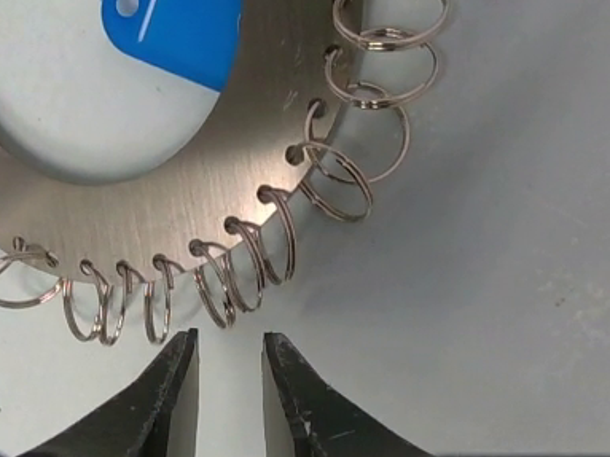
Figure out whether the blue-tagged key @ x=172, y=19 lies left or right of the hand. Confirmed: left.
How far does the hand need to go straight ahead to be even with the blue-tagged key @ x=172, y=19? Roughly 2.4 in.
